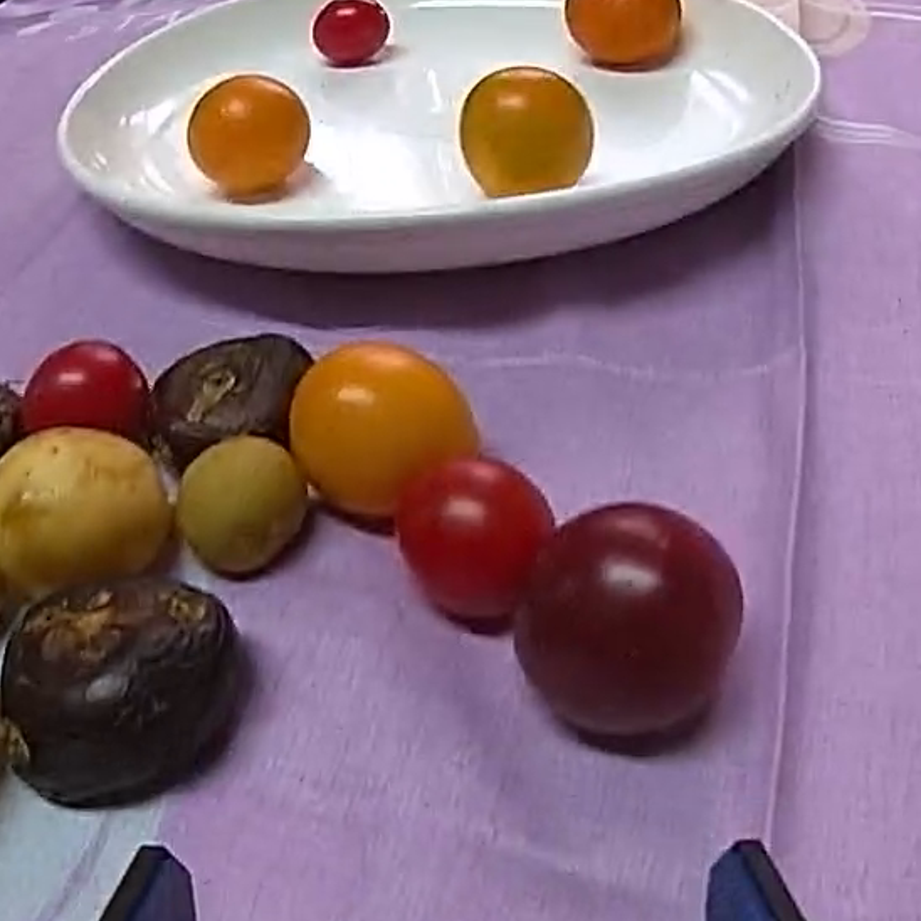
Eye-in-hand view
Measured against the dark red tomato seen at column 634, row 600, the dark brown round fruit seen at column 120, row 676 falls to the left in the image.
To place the yellow-orange tomato seen at column 382, row 417 at the dark red tomato seen at column 634, row 600, the robot would have to move it horizontally to the right in the image.
Which way the small red tomato seen at column 474, row 525 moves to reach the dark brown round fruit seen at column 120, row 676, left or right in the image: left.
